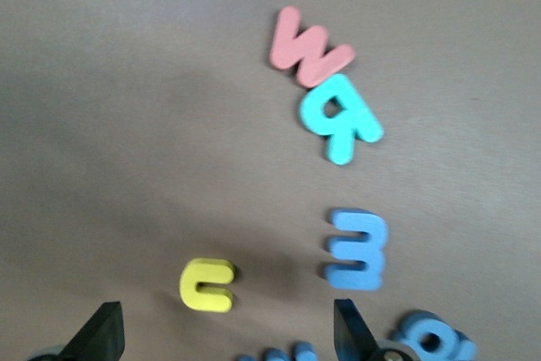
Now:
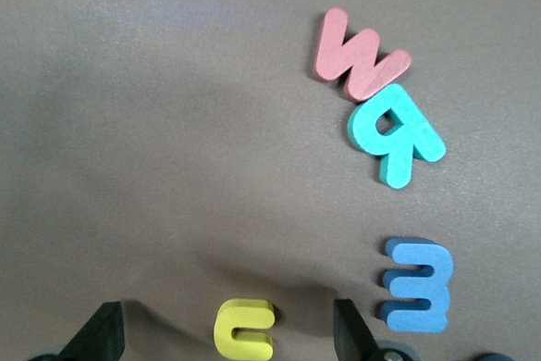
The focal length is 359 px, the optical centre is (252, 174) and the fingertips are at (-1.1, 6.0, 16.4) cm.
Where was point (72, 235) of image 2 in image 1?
[59, 199]
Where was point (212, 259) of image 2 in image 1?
[181, 223]
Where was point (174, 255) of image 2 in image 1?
[148, 218]
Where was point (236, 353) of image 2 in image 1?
[199, 303]
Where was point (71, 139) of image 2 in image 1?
[59, 114]
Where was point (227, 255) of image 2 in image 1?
[195, 220]
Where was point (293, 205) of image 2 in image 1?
[252, 178]
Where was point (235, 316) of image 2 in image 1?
[199, 271]
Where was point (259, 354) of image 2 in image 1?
[219, 305]
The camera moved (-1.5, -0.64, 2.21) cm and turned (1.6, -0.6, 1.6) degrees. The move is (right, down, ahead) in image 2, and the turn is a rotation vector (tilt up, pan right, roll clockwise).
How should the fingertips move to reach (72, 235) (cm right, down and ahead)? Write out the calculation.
Match in image 1: (59, 199)
Lens distortion: small
Corrected for the turn = (59, 199) rotated by (-1.6, 0.6, -1.6) degrees = (64, 214)
Shift in y = 214 - 235 = -21 px
Pixels from centre = 214 - 174 = 40 px
Depth = (focal length * move down - pixels from centre * move ahead) / shift = (359 * (-0.64) - 40 * 2.21) / (-21) = (-229.76 - 88.4) / (-21) = -318.16 / (-21) = 15.2 cm
Right of the camera = (x - centre x) * depth / focal length = (72 - 252) * 15.2 / 359 = -7.6 cm
Down from the camera = (y - centre y) * depth / focal length = (235 - 174) * 15.2 / 359 = 2.6 cm
From the fingertips = (right, down, depth) - fingertips = (-7.6, 2.6, 15.2) - (-1.1, 6.0, 16.4) = (-6.5, -3.4, -1.2) cm
Would the fingertips close on that exact spot? no
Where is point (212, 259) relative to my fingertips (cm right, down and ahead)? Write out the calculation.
Match in image 1: (181, 223)
Lens distortion: small
Corrected for the turn = (181, 223) rotated by (-1.6, 0.6, -1.6) degrees = (186, 235)
Shift in x = 186 - 212 = -26 px
Pixels from centre = 186 - 252 = -66 px
Depth = (focal length * move right - pixels from centre * move ahead) / shift = (359 * (-1.5) - (-66) * 2.21) / (-26) = (-538.5 - (-145.86)) / (-26) = -392.64 / (-26) = 15.1 cm
Right of the camera = (x - centre x) * depth / focal length = (212 - 252) * 15.1 / 359 = -1.7 cm
Down from the camera = (y - centre y) * depth / focal length = (259 - 174) * 15.1 / 359 = 3.6 cm
From the fingertips = (right, down, depth) - fingertips = (-1.7, 3.6, 15.1) - (-1.1, 6.0, 16.4) = (-0.6, -2.4, -1.3) cm
Would the fingertips close on that exact spot? no
